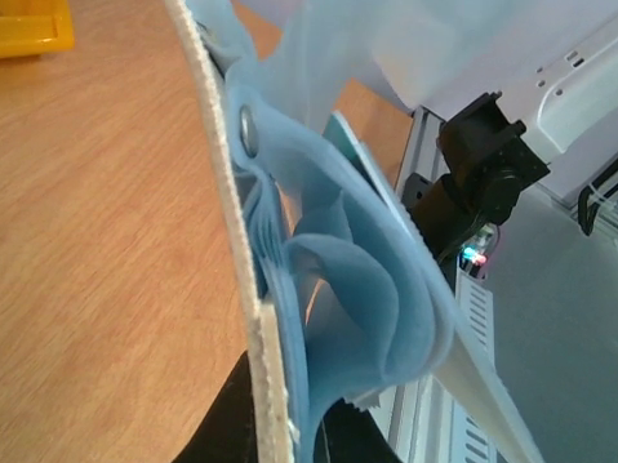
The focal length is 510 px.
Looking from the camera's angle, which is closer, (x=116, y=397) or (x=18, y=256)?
(x=116, y=397)

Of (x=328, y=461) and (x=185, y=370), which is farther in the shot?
(x=185, y=370)

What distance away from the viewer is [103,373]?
0.283 metres

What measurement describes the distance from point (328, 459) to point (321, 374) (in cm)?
1.3

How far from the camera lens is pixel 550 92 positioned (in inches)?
15.76

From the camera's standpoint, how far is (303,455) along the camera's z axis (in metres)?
0.065

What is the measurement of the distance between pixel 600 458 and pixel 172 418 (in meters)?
0.368

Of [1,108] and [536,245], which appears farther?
[536,245]

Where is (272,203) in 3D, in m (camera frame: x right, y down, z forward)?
(-0.005, -0.004, 0.073)

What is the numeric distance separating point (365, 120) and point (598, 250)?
0.385 meters

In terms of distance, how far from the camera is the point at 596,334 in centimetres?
57.6

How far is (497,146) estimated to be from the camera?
0.416m

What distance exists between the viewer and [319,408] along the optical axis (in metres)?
0.072

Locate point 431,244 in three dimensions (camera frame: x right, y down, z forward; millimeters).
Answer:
(118, 12, 496)

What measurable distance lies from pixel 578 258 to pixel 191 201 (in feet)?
1.750

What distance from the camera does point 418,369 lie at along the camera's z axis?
0.270 ft

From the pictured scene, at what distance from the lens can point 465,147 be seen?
439mm

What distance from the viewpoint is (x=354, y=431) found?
6.6cm

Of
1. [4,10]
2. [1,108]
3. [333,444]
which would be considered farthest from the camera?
[4,10]

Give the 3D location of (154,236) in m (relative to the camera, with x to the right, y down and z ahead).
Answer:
(-0.112, 0.004, 0.360)

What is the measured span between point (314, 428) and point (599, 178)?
2.661ft

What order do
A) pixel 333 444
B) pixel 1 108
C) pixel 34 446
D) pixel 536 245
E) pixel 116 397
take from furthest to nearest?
pixel 536 245
pixel 1 108
pixel 116 397
pixel 34 446
pixel 333 444

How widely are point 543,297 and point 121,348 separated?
1.516 ft
